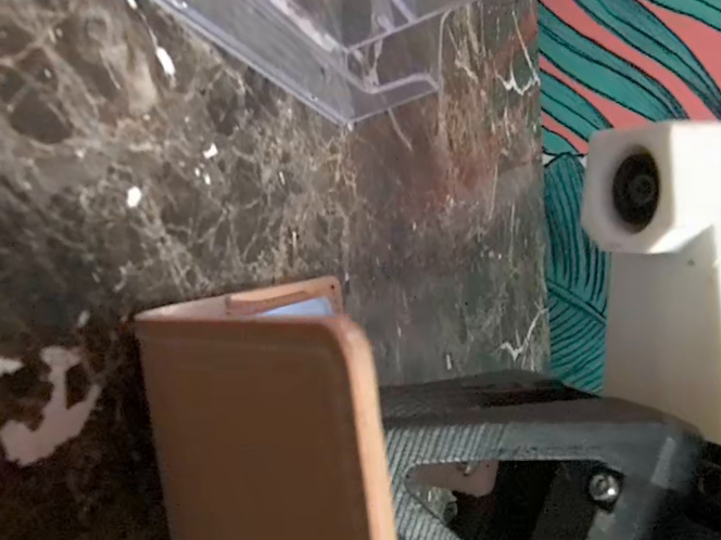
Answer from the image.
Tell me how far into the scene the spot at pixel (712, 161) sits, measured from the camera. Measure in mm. about 191 mm
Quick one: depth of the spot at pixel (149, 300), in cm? about 14.0 cm
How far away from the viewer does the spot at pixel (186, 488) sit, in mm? about 121 mm
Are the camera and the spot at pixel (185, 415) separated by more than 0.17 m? no
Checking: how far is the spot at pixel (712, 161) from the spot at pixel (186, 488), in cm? about 15.1 cm
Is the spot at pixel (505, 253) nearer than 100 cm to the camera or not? yes
